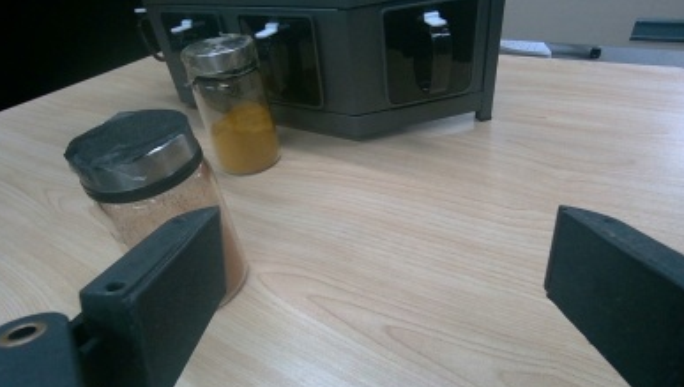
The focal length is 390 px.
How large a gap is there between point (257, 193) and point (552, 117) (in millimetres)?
307

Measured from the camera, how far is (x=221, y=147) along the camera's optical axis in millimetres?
349

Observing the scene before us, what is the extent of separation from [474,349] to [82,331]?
0.181 m

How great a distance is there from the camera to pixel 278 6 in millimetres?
337

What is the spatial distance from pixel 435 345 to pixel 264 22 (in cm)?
30.9

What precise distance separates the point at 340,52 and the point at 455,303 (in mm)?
225

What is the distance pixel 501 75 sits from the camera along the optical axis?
1.651 feet

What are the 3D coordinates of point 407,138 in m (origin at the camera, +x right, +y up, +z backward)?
(0.065, 0.055, -0.383)

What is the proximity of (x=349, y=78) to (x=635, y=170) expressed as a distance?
0.815 ft

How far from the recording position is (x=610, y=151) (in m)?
0.331

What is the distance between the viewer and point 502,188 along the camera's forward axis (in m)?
0.301

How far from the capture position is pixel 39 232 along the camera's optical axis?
310mm

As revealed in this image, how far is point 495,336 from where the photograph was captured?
19.8cm

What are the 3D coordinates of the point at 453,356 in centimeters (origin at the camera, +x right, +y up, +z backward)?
(5.6, -8.2, -19.1)

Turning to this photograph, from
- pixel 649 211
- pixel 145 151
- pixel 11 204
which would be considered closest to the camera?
pixel 145 151

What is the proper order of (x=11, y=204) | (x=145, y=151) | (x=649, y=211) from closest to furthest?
(x=145, y=151), (x=649, y=211), (x=11, y=204)

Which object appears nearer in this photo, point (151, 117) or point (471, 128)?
point (151, 117)

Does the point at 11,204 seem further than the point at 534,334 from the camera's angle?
Yes

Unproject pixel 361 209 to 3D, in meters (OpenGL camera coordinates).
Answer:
(0.015, -0.012, -0.292)

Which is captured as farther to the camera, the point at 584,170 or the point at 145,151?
the point at 584,170

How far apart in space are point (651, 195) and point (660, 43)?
4.755ft

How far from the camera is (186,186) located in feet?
0.635

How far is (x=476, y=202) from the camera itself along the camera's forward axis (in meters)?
0.289
